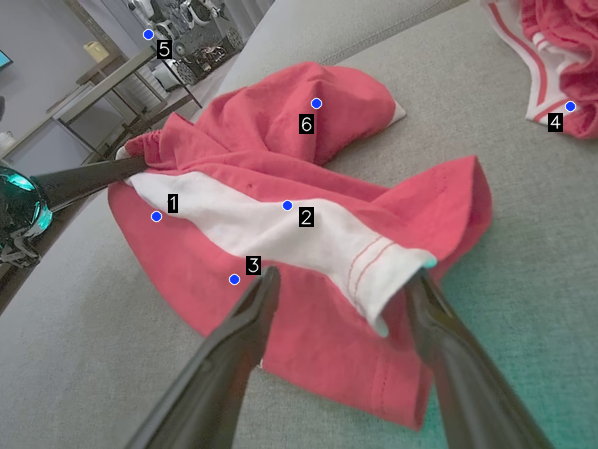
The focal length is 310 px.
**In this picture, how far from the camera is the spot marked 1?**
Its depth is about 23.0 centimeters.

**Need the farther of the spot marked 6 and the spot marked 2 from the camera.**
The spot marked 6, it's more distant.

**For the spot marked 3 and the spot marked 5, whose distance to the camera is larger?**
The spot marked 5 lies farther out.

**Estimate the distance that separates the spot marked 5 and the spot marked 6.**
roughly 415.0 centimeters

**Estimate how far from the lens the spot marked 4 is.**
13.5 centimeters, roughly.

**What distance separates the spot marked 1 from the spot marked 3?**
It's about 11.0 centimeters.

